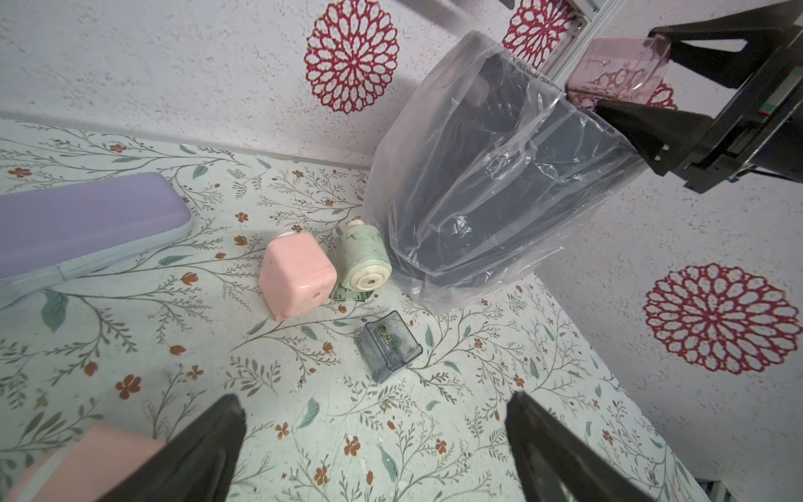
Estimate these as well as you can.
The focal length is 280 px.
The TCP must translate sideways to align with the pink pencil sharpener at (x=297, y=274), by eight centimetres left.
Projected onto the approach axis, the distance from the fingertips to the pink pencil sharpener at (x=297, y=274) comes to sixteen centimetres.
